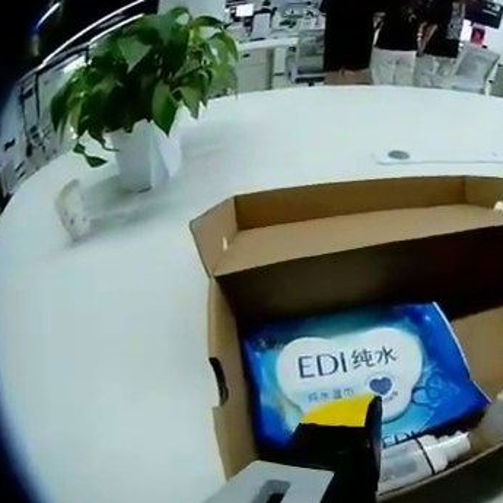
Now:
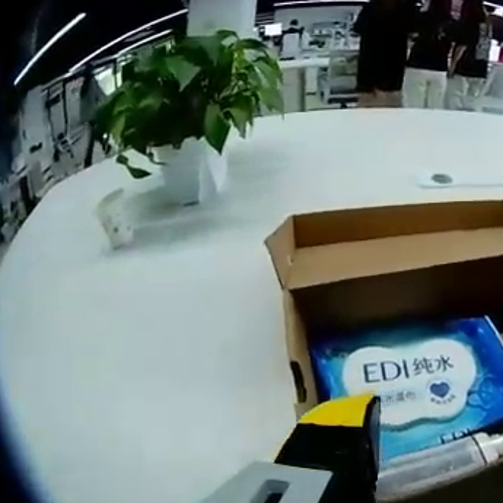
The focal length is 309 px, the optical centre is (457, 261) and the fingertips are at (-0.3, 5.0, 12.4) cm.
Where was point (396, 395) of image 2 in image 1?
[332, 392]
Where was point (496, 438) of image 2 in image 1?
[444, 440]
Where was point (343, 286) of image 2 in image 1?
[278, 271]
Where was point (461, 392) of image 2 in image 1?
[404, 389]
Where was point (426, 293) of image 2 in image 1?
[370, 278]
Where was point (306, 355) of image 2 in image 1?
[236, 347]
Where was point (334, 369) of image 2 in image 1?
[267, 363]
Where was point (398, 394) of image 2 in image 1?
[335, 391]
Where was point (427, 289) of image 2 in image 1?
[372, 273]
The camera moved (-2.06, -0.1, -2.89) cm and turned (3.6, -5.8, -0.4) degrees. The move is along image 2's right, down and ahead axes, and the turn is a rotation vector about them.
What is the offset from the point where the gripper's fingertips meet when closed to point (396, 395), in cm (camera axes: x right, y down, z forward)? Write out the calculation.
In image 1: (332, 392)
Lens distortion: too large to triangulate
Depth by eye ~ 21.9 cm
Right of the camera ~ -4.7 cm
Down from the camera ~ 10.3 cm
Offset = (right, down, depth) - fingertips = (-4.7, 10.3, 21.9) - (-0.3, 5.0, 12.4) = (-4.4, 5.3, 9.5) cm
Would the fingertips close on that exact spot? no
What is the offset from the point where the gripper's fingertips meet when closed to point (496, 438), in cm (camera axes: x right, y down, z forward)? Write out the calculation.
In image 1: (444, 440)
Lens distortion: large, but it has little effect on this depth
With the camera's turn undone = (444, 440) rotated by (-3.6, 5.8, 0.4) degrees = (474, 467)
Disparity in y = 467 - 438 = 29 px
Pixels from centre = 467 - 261 = 206 px
Depth = (focal length * move down - pixels from centre * move ahead) / disparity = (309 * (-0.1) - 206 * (-2.89)) / 29 = (-30.9 - (-595.34)) / 29 = 564.44 / 29 = 19.5 cm
Right of the camera ~ 2.8 cm
Down from the camera ~ 12.7 cm
Offset = (right, down, depth) - fingertips = (2.8, 12.7, 19.5) - (-0.3, 5.0, 12.4) = (3.1, 7.7, 7.1) cm
Would the fingertips close on that exact spot? no
